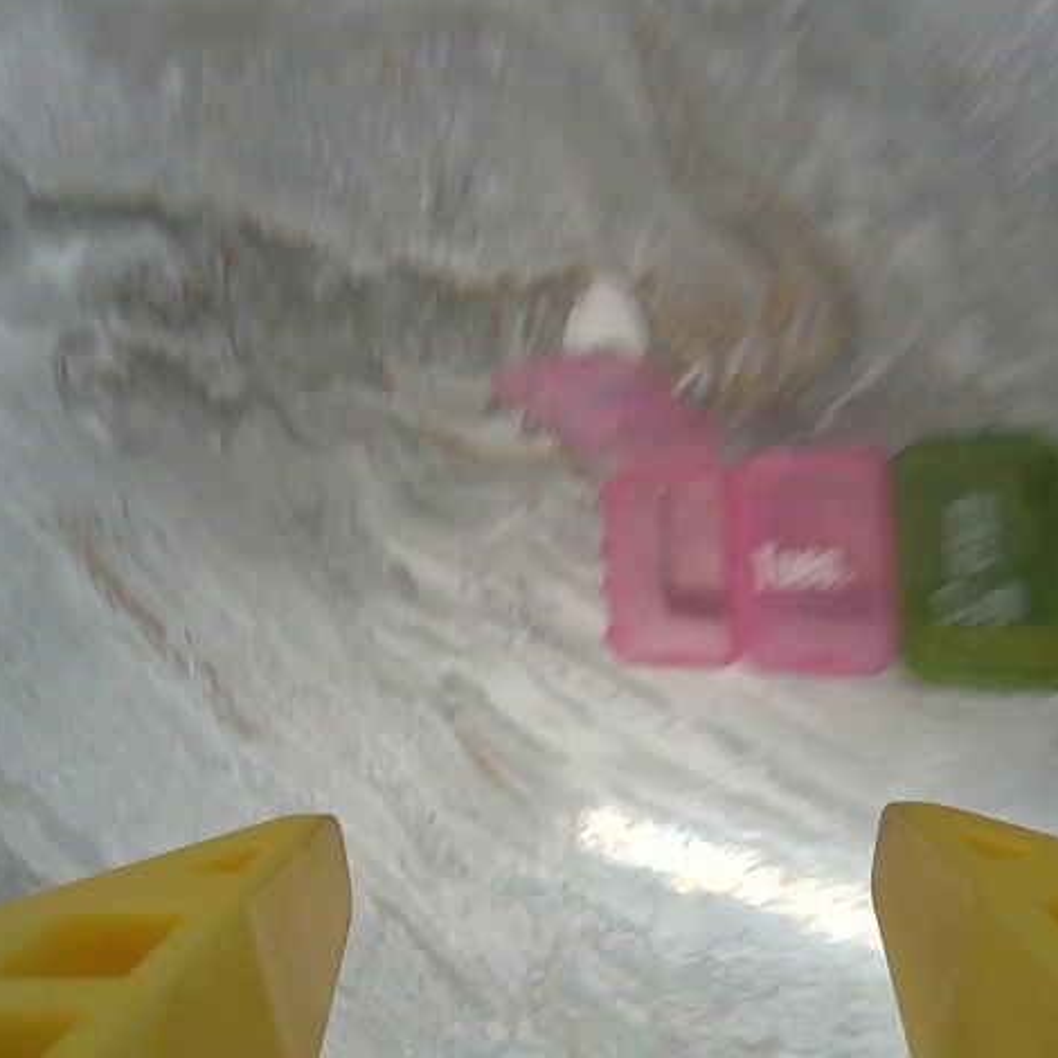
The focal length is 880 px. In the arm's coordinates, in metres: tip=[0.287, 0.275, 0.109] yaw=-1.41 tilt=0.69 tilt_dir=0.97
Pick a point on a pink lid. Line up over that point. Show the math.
Pink lid: pixel (811, 550)
Going straight down, the gripper lands at: (855, 696)
Gap right in the picture ≈ -0.001 m
Gap up in the picture ≈ 0.031 m
Picture right, in the arm's axes = (cos(yaw), sin(yaw)) = (cos(-1.41), sin(-1.41)) = (0.160, -0.987)
Picture up, in the arm's axes = (-sin(yaw), cos(yaw)) = (0.987, 0.160)
Move = gap right × picture right + gap up × picture up = -0.001 × (0.160, -0.987) + 0.031 × (0.987, 0.160) = (0.030, 0.006) m
Goal = tip + move = (0.287, 0.275) + (0.030, 0.006) = (0.317, 0.281) m
Length of the move = √(0.030² + 0.006²) = 0.031 m
Lined up before the move (within 0.02 m)? 0.031 ≥ 0.02, so no
